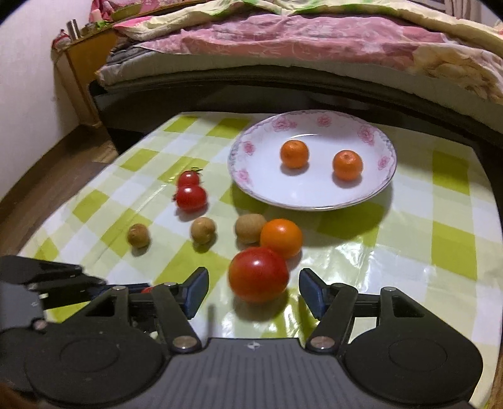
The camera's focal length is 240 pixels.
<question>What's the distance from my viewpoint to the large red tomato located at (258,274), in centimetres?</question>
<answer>14.8 centimetres.</answer>
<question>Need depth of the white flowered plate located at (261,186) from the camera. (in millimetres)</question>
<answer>245 millimetres.</answer>
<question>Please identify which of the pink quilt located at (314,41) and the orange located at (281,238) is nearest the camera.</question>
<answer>The orange.</answer>
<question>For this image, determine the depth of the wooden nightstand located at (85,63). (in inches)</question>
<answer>29.5 inches.</answer>
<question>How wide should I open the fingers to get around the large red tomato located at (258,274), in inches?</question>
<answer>1.6 inches.</answer>
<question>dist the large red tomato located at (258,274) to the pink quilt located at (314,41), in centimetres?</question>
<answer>27.5 centimetres.</answer>
